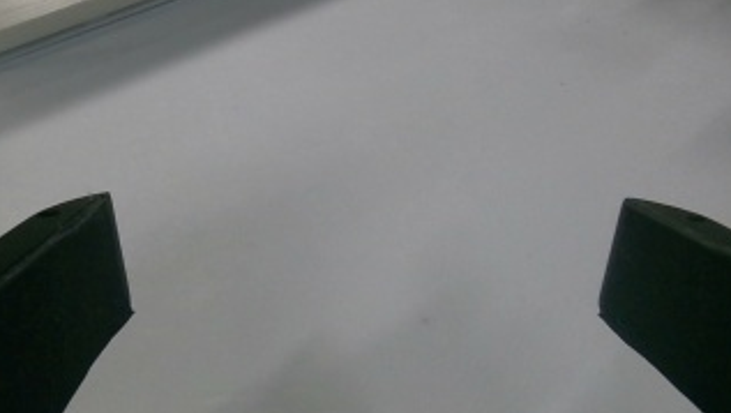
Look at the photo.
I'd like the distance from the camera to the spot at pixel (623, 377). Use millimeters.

Approx. 149 mm

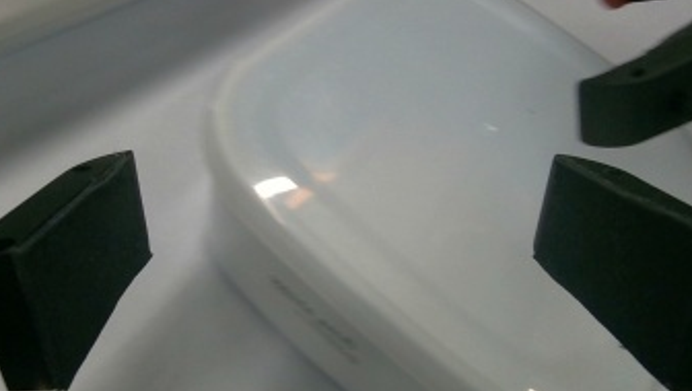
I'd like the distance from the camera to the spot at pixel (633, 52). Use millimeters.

Approx. 308 mm

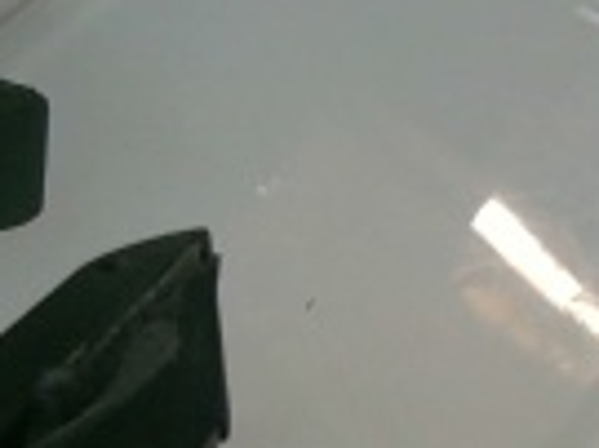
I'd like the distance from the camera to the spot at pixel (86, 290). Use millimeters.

Approx. 81 mm

